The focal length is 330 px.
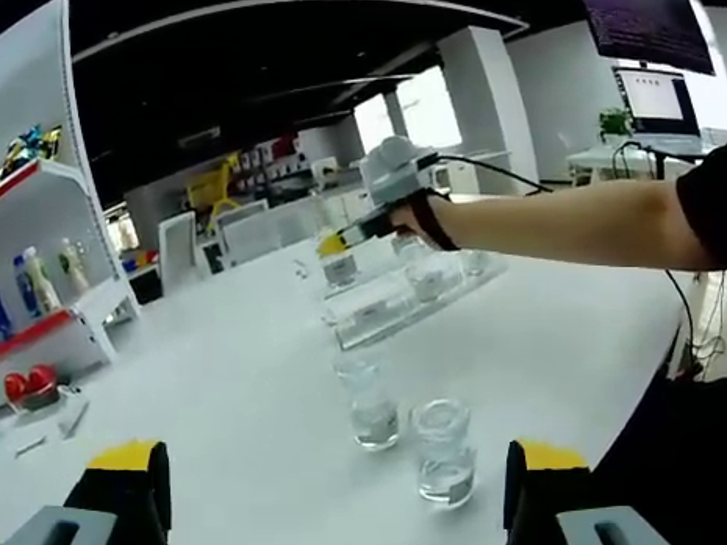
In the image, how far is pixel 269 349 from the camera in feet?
1.702

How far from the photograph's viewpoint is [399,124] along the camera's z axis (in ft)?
18.072

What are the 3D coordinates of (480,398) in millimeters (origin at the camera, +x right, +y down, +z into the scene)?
(121, 126, 304)

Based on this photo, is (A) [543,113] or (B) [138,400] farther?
(A) [543,113]

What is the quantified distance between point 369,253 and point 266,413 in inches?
10.90

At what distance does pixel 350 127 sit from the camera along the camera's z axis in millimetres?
5610

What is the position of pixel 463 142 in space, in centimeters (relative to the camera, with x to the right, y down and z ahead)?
(152.9, -195.0, 456.9)

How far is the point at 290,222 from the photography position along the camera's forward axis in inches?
52.45

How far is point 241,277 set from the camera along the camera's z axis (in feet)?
3.374

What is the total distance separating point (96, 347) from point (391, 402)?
715 millimetres

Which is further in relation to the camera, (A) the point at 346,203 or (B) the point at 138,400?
(A) the point at 346,203

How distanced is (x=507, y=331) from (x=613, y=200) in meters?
0.219

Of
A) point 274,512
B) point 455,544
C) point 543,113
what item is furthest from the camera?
point 543,113

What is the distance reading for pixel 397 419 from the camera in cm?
30.9

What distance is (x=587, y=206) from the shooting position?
25.6cm

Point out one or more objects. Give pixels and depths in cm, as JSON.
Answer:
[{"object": "rack", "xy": [407, 299], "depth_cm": 49.0}]

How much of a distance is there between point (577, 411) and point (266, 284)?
0.780 m

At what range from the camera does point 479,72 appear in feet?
12.111
